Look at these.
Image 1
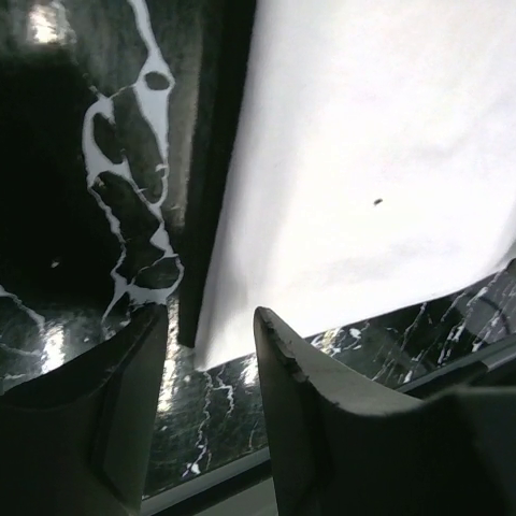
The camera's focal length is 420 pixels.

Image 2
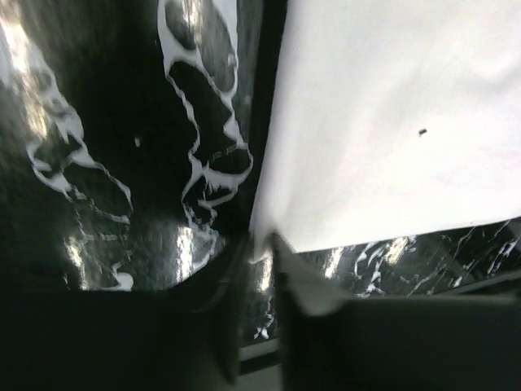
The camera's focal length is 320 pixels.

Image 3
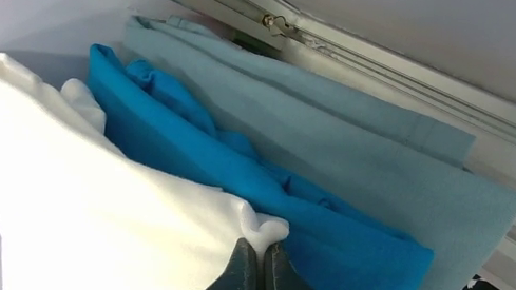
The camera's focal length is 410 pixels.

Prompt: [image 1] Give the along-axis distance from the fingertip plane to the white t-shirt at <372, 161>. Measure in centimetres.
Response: 3.7 centimeters.

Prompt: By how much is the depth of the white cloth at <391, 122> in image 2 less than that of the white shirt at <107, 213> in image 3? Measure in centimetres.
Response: 4.0 centimeters.

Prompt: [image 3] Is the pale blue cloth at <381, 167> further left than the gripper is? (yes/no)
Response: No.

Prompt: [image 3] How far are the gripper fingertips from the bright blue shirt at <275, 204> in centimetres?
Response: 1.8 centimeters.

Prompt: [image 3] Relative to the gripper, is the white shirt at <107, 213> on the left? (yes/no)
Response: Yes.

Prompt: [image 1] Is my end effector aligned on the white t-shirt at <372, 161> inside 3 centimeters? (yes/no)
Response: No.

